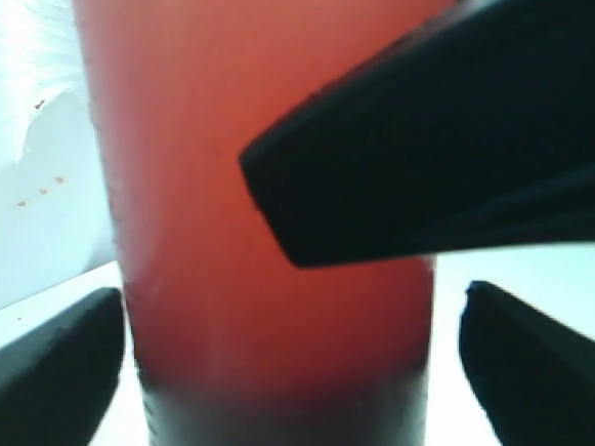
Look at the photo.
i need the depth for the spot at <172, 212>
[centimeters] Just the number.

8

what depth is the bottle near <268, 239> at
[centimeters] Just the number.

8

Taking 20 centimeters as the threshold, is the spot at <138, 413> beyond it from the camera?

yes

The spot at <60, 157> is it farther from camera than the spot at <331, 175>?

yes

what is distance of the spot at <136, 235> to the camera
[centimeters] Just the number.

9

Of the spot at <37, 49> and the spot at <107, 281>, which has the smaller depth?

spot at <37, 49>

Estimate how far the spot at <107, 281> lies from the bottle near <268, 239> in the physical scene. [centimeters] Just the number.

56

